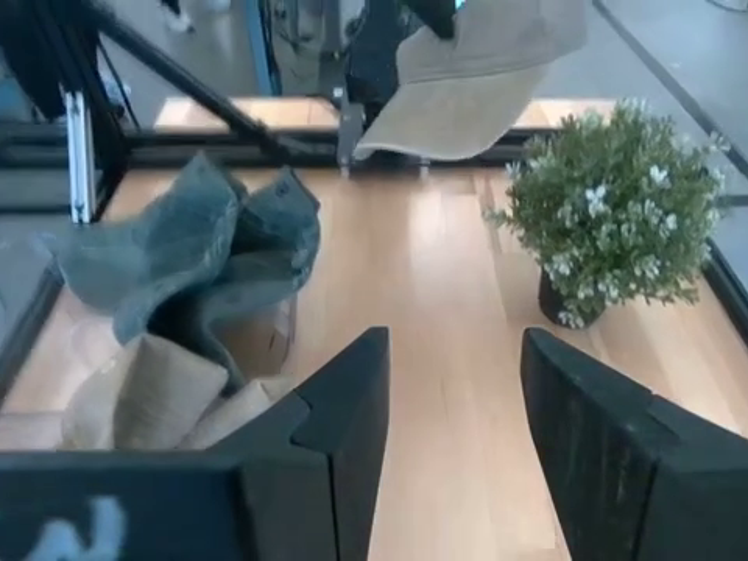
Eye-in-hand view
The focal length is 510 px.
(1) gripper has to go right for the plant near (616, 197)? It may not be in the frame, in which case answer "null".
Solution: yes
